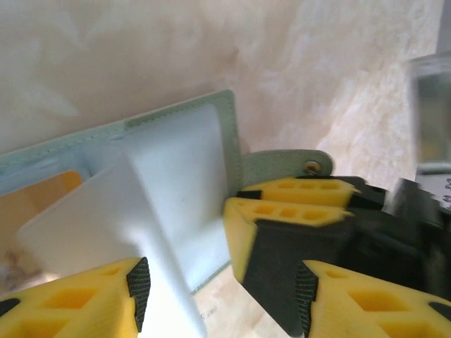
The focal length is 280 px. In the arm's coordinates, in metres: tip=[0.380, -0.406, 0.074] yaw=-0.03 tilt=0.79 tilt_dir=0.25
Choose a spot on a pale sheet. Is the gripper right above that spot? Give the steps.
Pale sheet: pixel (106, 219)
Going straight down, the gripper lands at: (151, 226)
Offset right in the picture ≈ -0.019 m
Offset up in the picture ≈ 0.010 m
Picture right, in the arm's axes = (cos(yaw), sin(yaw)) = (cos(-0.03), sin(-0.03)) = (1.000, -0.030)
Picture up, in the arm's axes = (-sin(yaw), cos(yaw)) = (0.030, 1.000)
Move = offset right × picture right + offset up × picture up = -0.019 × (1.000, -0.030) + 0.010 × (0.030, 1.000) = (-0.019, 0.011) m
Target = tip + move = (0.380, -0.406) + (-0.019, 0.011) = (0.361, -0.395) m
Distance to move = √((-0.019)² + 0.011²) = 0.022 m
Lined up (within 0.02 m)? 0.022 ≥ 0.02, so no
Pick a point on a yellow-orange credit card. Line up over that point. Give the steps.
Yellow-orange credit card: pixel (42, 193)
Going straight down, the gripper lands at: (151, 226)
Offset right in the picture ≈ -0.040 m
Offset up in the picture ≈ 0.025 m
Picture right, in the arm's axes = (cos(yaw), sin(yaw)) = (cos(-0.03), sin(-0.03)) = (1.000, -0.030)
Picture up, in the arm's axes = (-sin(yaw), cos(yaw)) = (0.030, 1.000)
Move = offset right × picture right + offset up × picture up = -0.040 × (1.000, -0.030) + 0.025 × (0.030, 1.000) = (-0.039, 0.026) m
Target = tip + move = (0.380, -0.406) + (-0.039, 0.026) = (0.341, -0.380) m
Distance to move = √((-0.039)² + 0.026²) = 0.047 m
Lined up before moving (within 0.02 m)? 0.047 ≥ 0.02, so no
